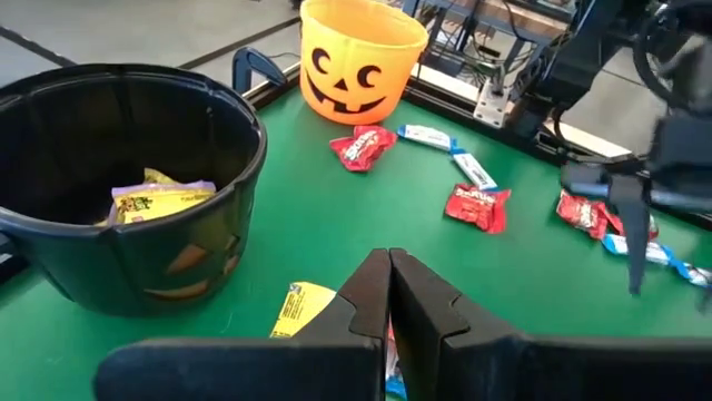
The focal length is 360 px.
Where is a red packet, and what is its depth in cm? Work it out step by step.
Position in the image: (359, 149)
Edge pixels: (342, 160), (385, 129)
Size in pixels = √((385 - 342)² + (160 - 129)²) = 53 px
Physical size ≈ 7.3 cm
Distance = focal length × physical size / size in pixels = 360 × 7.3 / 53 = 49.6 cm
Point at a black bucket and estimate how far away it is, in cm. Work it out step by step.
Position in the image: (100, 121)
Edge pixels: (132, 65), (132, 314)
Size in pixels = 314 - 65 = 249 px
Physical size ≈ 19.4 cm
Distance = focal length × physical size / size in pixels = 360 × 19.4 / 249 = 28.0 cm
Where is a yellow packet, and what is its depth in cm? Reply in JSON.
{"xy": [309, 296], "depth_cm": 31.8}
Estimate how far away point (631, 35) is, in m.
0.462
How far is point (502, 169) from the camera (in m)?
0.550
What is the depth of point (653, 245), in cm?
48.1
